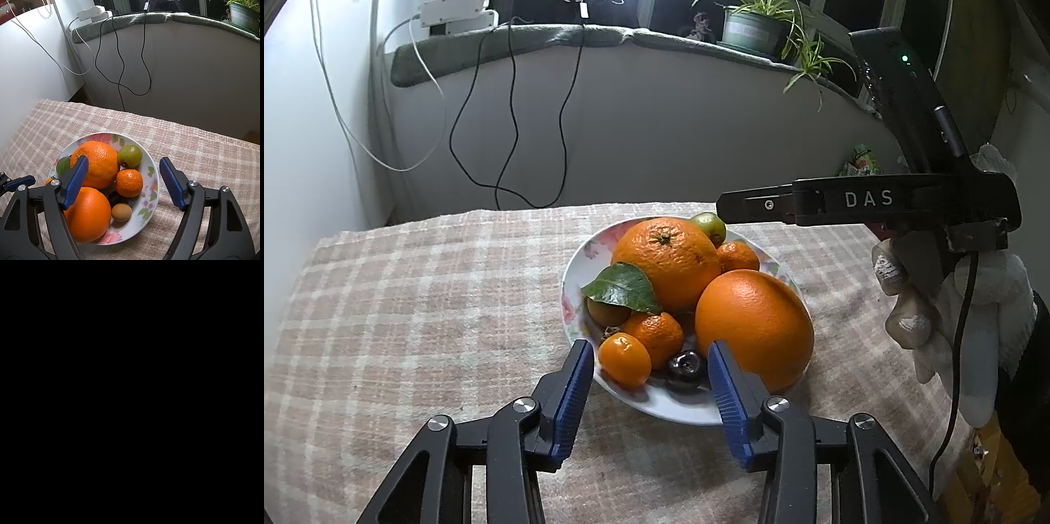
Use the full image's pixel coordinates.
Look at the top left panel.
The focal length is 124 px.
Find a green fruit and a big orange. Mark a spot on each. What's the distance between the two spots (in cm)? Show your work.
Green fruit: at (129, 153), depth: about 15.4 cm
Big orange: at (98, 164), depth: about 14.3 cm
Difference in the image plane: about 4.0 cm
Depth difference = 15.4 - 14.3 = 1.1 cm
Total distance = sqrt(difference in the image plane^2 + depth difference^2) = sqrt(4.0^2 + 1.1^2) = 4.1 cm
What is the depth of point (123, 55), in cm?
42.1
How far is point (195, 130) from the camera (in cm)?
20.7
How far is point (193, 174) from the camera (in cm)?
16.1
